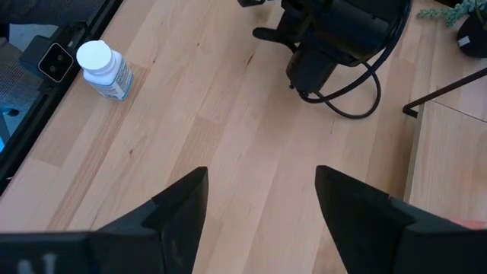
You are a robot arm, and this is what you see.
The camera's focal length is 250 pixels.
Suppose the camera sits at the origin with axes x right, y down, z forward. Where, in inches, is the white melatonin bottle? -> (-6.6, -3.1, 12.2)
